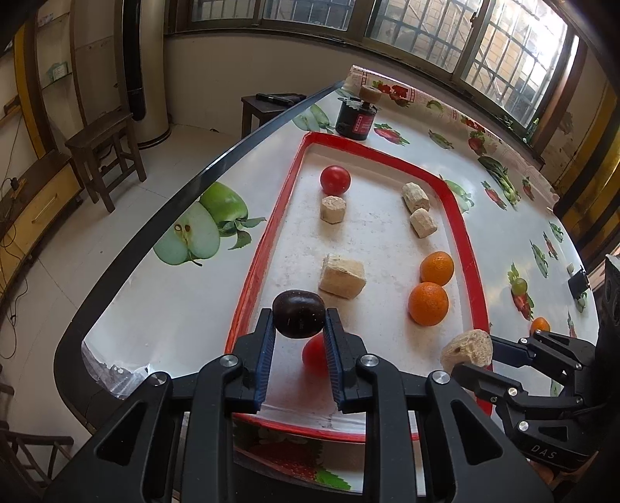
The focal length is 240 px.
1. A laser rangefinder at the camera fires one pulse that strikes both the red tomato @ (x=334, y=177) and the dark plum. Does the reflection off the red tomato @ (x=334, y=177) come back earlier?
no
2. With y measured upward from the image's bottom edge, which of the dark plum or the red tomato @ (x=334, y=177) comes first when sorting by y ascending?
the dark plum
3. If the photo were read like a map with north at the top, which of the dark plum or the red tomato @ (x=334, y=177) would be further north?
the red tomato
